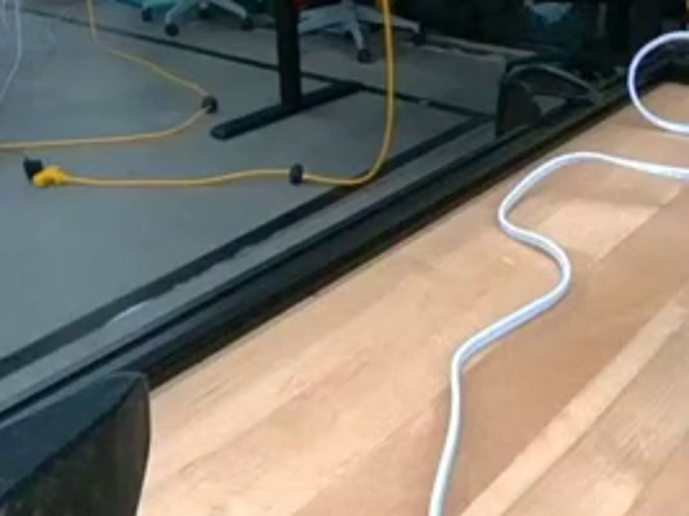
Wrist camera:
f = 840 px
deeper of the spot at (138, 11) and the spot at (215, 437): The spot at (138, 11)
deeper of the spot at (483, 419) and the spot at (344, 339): The spot at (344, 339)
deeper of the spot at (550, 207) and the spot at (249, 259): The spot at (249, 259)
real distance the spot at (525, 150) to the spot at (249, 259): 159 cm
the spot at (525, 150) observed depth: 59 cm
